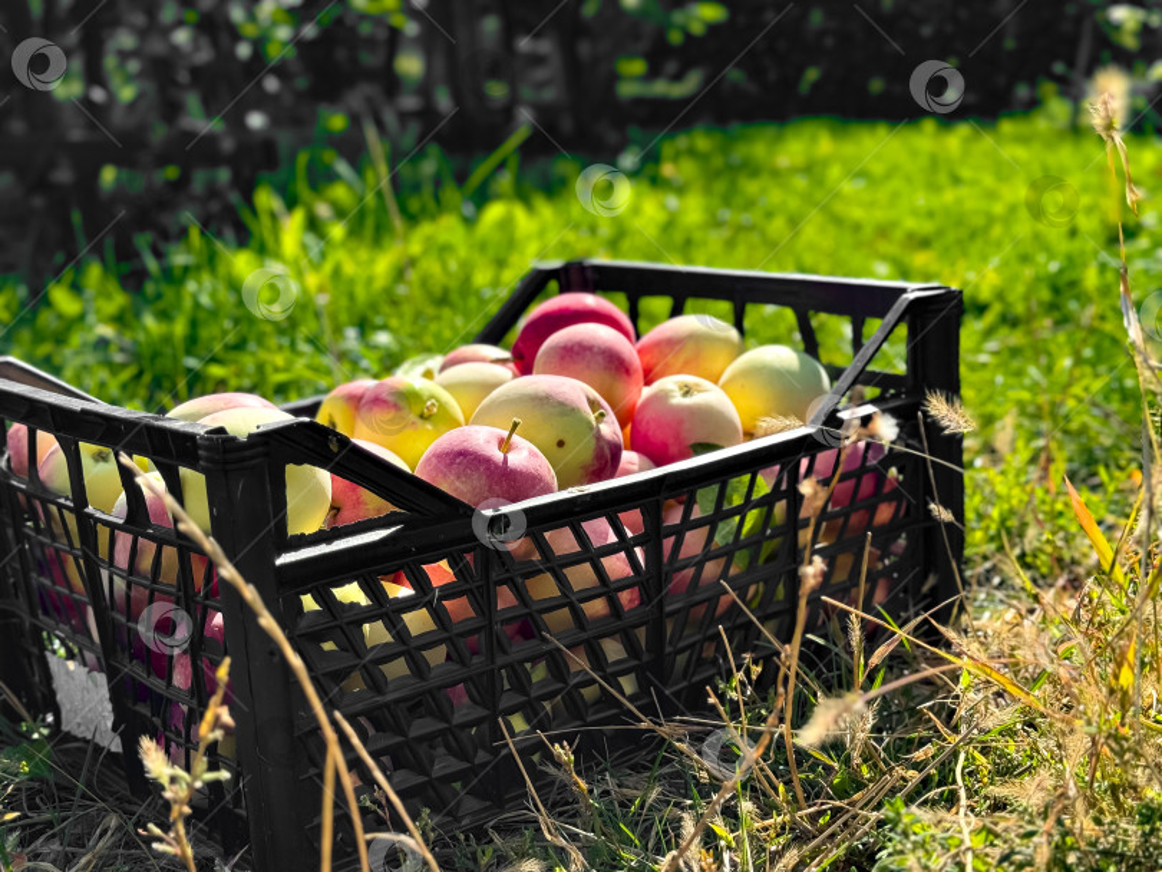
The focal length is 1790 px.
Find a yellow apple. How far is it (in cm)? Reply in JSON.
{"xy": [773, 385], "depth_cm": 104.8}
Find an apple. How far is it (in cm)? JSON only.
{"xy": [560, 425], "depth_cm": 95.7}
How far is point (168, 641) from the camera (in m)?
0.850
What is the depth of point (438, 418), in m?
1.004
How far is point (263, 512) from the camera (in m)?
0.793
